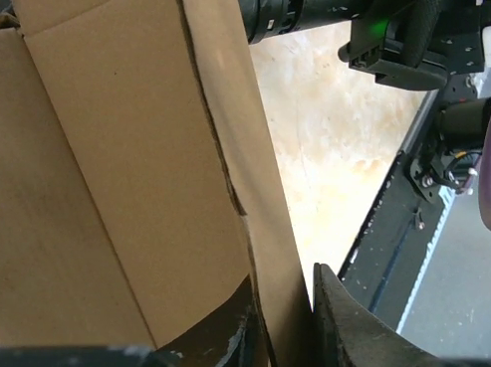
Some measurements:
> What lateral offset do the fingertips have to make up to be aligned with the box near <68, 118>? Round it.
Left by 3 inches.
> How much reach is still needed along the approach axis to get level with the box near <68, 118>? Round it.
Roughly 2 inches.
